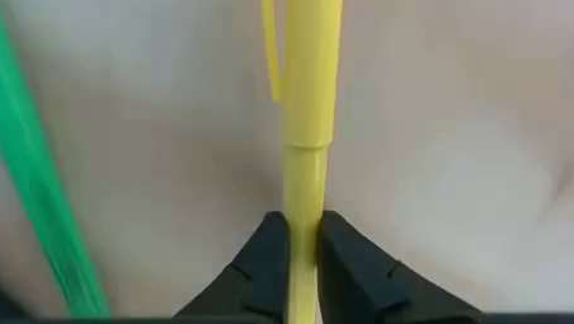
Input: distance from camera to the point at (417, 236)? No need to be exact.
Output: 0.13 meters
Input: Who's closer to the camera, the yellow pen at (305, 78) or the point at (419, 10)?
Output: the yellow pen at (305, 78)
Input: Distance between the yellow pen at (305, 78) and the clip at (269, 15) please
No need to be exact.
Output: 0.03 meters
Input: What distance is there between the point at (365, 9) and the point at (158, 263)? No need to be exact.
Output: 0.09 meters
Input: Determine the distance from the point at (417, 236) to the point at (553, 266). No need to be exact.
Output: 0.05 meters
